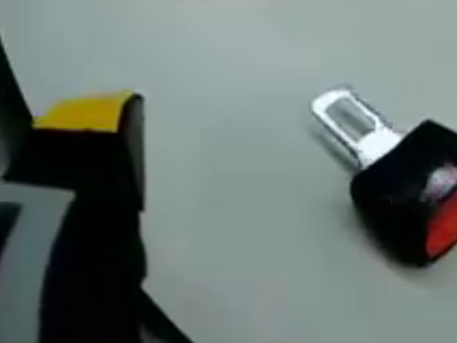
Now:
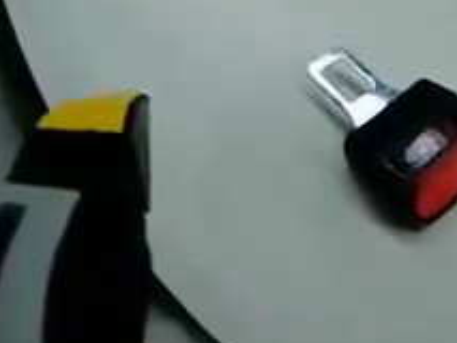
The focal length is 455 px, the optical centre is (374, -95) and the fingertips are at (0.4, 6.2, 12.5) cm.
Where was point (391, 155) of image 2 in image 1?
[398, 193]
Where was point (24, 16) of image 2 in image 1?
[14, 32]
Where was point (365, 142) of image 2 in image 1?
[371, 182]
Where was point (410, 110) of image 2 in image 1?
[416, 151]
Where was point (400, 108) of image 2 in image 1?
[405, 149]
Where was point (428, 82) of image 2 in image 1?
[432, 123]
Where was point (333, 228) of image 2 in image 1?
[338, 266]
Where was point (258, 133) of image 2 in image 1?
[261, 171]
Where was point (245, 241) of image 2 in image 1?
[250, 278]
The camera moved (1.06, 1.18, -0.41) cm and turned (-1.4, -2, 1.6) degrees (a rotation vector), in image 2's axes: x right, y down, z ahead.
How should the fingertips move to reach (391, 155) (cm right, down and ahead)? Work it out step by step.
In image 1: (398, 193)
Lens distortion: too large to triangulate
Estimated depth ≈ 14.3 cm
Right of the camera ≈ 0.6 cm
Down from the camera ≈ 8.8 cm
From the fingertips = (right, down, depth) - fingertips = (0.6, 8.8, 14.3) - (0.4, 6.2, 12.5) = (0.2, 2.6, 1.8) cm
Between the fingers? no
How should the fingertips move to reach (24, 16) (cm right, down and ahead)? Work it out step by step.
In image 1: (14, 32)
Lens distortion: too large to triangulate
Estimated depth ≈ 22.4 cm
Right of the camera ≈ -22.7 cm
Down from the camera ≈ 7.2 cm
From the fingertips = (right, down, depth) - fingertips = (-22.7, 7.2, 22.4) - (0.4, 6.2, 12.5) = (-23.1, 1.0, 9.9) cm
Between the fingers? no
